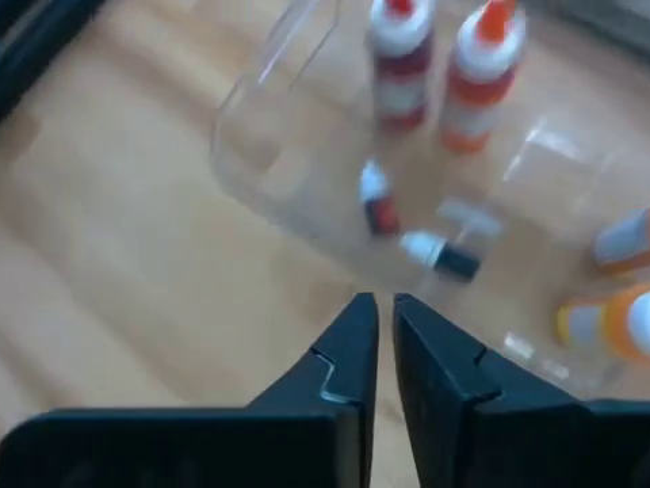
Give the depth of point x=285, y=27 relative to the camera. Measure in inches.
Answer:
13.0
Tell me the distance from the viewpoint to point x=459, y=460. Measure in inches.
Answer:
2.4
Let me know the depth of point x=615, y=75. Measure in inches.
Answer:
10.9
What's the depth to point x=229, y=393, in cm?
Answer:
28.5
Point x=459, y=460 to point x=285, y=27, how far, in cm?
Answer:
33.4
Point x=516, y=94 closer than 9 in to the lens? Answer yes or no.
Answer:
No.
